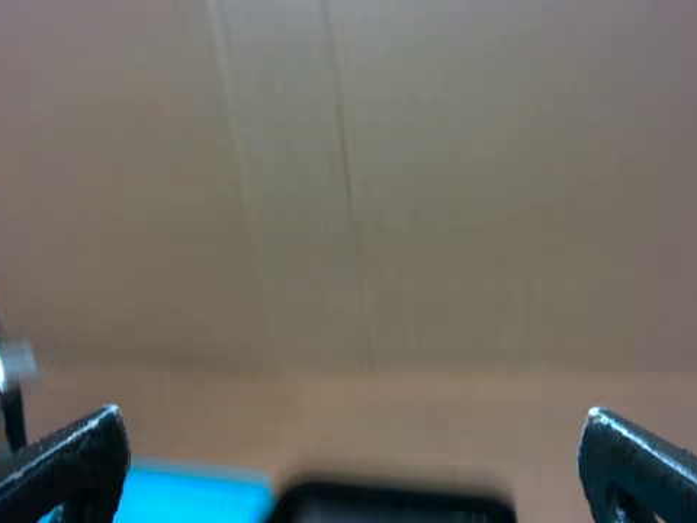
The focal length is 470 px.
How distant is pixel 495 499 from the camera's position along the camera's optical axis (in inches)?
13.85

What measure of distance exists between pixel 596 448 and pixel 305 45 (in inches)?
22.20

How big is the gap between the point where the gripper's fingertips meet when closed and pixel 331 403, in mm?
494

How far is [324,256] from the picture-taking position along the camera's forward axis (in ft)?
2.113

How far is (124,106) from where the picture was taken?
65.2cm

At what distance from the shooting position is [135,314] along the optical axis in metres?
0.768

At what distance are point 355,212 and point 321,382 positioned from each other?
227 millimetres

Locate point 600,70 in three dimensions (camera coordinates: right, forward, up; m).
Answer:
(0.266, 0.491, 0.202)

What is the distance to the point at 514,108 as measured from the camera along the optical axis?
0.525 meters

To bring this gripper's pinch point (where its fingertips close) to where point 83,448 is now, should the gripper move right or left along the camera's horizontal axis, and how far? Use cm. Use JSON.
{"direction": "left", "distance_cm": 4.6}

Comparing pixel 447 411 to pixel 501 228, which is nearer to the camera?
pixel 447 411

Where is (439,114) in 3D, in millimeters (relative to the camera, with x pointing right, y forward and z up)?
(106, 548, 172)

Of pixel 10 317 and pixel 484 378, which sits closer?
pixel 484 378

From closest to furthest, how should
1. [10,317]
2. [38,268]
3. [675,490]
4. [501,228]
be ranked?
[675,490] < [501,228] < [38,268] < [10,317]

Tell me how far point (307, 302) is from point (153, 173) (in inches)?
11.34

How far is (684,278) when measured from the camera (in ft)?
1.766

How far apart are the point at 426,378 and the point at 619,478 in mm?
531

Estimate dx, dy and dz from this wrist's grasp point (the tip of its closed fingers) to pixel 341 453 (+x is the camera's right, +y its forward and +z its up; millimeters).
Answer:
(-7, 377, -158)

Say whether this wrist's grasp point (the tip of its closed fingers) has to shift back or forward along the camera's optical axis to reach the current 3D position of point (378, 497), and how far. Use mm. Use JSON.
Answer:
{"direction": "forward", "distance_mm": 293}

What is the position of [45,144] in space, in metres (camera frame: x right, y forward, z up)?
(-0.460, 0.713, 0.178)

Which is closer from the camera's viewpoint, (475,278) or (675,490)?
(675,490)

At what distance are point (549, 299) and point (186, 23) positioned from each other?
0.573m

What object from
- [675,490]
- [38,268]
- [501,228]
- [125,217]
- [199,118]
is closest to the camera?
[675,490]

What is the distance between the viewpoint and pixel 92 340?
817 millimetres

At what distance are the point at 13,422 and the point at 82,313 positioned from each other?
46.7 centimetres

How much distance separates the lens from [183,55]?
605 mm

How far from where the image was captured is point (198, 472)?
1.541 ft
